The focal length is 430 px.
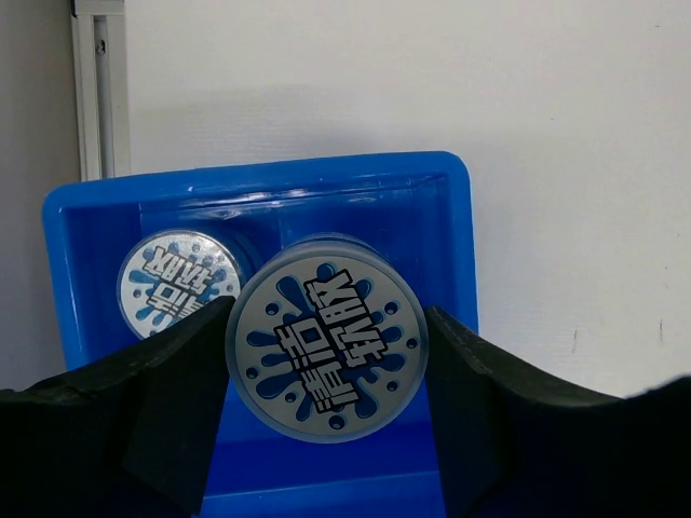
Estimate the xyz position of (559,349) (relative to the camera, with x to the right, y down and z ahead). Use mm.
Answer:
(152, 61, 298)

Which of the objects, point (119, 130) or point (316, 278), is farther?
point (119, 130)

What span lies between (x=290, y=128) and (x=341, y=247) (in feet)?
0.567

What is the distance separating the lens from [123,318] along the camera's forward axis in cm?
21.7

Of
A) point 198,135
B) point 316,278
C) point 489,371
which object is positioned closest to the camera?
point 489,371

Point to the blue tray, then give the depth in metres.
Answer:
[260, 174], 0.196 metres

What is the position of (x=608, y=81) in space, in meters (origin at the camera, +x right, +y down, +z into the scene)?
(0.177, -0.122, 0.282)

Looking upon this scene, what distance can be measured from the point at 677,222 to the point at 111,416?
14.04 inches

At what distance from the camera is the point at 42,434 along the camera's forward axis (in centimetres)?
5.4

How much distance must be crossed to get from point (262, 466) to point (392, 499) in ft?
0.259

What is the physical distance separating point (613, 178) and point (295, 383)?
0.897 ft

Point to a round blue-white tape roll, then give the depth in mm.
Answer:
(326, 350), 127 mm

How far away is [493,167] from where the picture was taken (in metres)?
0.284

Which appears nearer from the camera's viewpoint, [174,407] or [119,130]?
[174,407]

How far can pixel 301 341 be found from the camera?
0.126 metres

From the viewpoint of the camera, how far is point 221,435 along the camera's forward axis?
0.933 feet

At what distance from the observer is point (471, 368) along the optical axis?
0.088m

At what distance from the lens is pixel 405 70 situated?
27.5 centimetres

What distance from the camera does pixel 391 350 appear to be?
0.128 m
